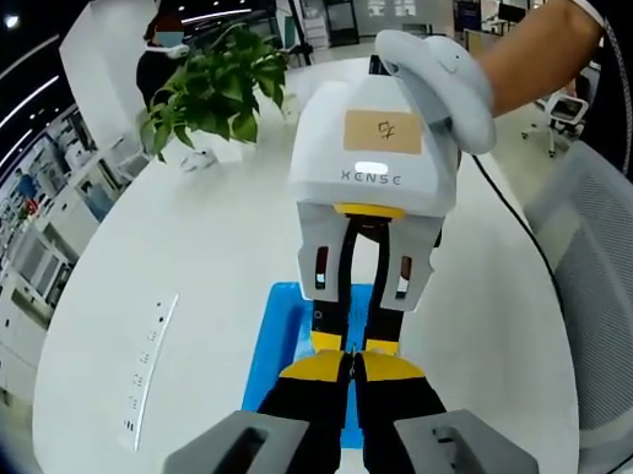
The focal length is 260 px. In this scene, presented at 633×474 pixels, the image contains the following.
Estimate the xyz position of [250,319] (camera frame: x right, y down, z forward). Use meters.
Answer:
(-0.090, 0.109, 0.329)

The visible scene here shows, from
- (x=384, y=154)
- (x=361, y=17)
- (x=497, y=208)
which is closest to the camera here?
(x=384, y=154)

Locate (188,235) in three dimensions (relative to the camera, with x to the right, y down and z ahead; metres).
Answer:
(-0.264, -0.002, 0.487)

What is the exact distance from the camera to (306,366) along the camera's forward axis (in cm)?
9.3

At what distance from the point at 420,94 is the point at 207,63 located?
599mm

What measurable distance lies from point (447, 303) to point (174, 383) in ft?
1.25

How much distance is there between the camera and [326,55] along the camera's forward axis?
4.04 metres

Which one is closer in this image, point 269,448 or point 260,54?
point 269,448

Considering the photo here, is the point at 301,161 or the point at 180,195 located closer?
the point at 301,161

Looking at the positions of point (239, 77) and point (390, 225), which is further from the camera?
point (239, 77)

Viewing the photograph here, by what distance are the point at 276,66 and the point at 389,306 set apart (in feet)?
1.79

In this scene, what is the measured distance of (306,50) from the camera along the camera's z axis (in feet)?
4.73

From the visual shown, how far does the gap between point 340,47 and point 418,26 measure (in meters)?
1.80

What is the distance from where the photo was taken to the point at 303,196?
0.298 ft

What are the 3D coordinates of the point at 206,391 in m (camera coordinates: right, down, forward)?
(-0.148, 0.196, 0.269)

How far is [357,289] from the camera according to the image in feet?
0.88

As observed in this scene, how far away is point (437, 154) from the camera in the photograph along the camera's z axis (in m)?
0.08

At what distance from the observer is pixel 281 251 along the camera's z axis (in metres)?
0.40

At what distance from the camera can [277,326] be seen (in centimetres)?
28.5

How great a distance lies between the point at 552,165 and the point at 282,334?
2.21 m

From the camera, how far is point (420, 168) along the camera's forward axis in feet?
0.24

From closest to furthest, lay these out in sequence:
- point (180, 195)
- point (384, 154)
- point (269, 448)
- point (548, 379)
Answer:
point (269, 448), point (384, 154), point (548, 379), point (180, 195)

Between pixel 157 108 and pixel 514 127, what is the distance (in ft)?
8.72
